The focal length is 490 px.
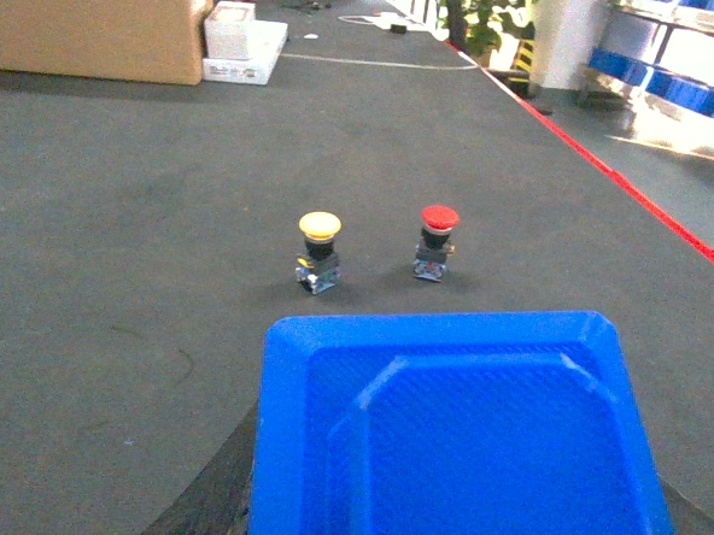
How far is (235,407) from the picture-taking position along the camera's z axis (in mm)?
390

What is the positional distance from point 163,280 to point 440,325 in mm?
499

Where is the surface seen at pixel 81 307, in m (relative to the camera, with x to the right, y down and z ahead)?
(-0.261, 0.039, 0.473)

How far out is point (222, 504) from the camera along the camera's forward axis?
0.063m

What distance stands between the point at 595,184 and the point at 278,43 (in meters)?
0.932

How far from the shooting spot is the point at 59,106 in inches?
35.71

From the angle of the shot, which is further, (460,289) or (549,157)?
(549,157)

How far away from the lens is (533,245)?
0.643 m

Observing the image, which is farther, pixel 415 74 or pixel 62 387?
pixel 415 74

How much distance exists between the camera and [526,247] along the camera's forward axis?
24.97 inches

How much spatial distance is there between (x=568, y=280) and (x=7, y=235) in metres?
0.651

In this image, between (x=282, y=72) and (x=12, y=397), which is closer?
(x=12, y=397)

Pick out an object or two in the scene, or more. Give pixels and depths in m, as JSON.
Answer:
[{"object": "red push-button", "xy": [435, 241], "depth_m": 0.519}, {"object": "yellow push-button", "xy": [320, 251], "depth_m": 0.487}, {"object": "dark belt table", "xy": [126, 221], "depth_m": 0.612}]

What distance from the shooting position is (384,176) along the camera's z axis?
2.576 ft

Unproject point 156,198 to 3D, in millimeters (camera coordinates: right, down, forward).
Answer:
(-267, -93, 665)

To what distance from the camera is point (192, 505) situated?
0.064 meters

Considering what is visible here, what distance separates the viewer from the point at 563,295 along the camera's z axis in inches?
21.62

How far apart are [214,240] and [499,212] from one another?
1.321 feet
